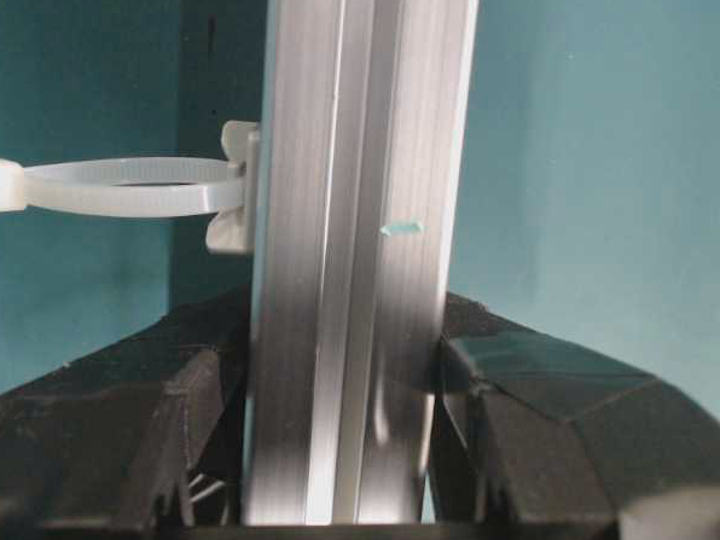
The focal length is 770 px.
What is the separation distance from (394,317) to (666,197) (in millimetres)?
93

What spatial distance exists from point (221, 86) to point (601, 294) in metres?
0.099

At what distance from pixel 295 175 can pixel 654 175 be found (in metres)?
0.100

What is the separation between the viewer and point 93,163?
0.129 meters

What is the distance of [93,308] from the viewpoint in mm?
175

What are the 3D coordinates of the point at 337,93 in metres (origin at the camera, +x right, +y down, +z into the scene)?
(-0.003, -0.025, 0.109)

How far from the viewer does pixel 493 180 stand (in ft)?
0.571

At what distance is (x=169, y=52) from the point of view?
16.2 cm

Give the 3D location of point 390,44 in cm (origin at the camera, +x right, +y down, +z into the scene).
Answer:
(0.4, -3.2, 10.7)

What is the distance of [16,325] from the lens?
176 millimetres

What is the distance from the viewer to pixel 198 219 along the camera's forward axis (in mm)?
171

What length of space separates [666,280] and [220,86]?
0.365 ft

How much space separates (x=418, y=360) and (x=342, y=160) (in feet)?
0.104

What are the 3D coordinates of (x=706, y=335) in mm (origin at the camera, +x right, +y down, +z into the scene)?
(83, 16, 185)

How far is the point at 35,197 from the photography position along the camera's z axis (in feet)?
0.391

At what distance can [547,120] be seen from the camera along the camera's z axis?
0.561 feet

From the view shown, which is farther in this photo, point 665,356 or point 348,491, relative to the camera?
point 665,356

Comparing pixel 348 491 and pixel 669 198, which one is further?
pixel 669 198

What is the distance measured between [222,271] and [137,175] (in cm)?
4.8

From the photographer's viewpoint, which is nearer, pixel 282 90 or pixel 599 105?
pixel 282 90

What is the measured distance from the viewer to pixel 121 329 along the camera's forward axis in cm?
17.7
